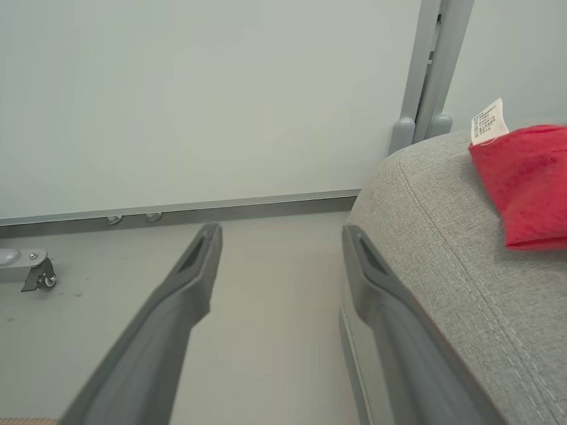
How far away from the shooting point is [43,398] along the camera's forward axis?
0.44 meters

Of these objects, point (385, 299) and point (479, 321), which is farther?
point (479, 321)

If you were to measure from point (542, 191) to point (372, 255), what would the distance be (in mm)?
137

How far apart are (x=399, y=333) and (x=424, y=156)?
0.26 meters

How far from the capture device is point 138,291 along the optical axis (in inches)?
23.07

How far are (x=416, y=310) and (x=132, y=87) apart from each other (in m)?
0.56

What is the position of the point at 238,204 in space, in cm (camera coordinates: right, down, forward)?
(-10.0, -1.8, 66.8)

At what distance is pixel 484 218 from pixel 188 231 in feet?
2.00

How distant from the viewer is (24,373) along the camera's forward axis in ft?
1.55

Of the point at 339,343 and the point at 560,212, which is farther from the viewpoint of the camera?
the point at 339,343

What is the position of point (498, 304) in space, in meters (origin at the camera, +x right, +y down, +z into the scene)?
(0.124, 0.053, 0.176)

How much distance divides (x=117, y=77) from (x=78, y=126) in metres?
0.13

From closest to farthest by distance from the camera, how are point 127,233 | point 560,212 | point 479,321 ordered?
point 560,212 < point 479,321 < point 127,233

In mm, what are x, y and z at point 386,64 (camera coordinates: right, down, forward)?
(169, -243, 496)

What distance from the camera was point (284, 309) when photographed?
0.54 meters

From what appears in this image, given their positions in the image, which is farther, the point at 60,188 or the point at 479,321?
the point at 60,188

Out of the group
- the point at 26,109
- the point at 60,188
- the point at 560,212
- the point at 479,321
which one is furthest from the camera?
the point at 60,188

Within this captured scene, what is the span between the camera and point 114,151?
0.56 m

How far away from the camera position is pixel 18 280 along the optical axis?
618 millimetres

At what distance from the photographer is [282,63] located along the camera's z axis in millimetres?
484

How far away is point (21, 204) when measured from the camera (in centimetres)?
62.7

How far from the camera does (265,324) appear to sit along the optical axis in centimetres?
52.1

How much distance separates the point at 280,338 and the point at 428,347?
47.3 cm
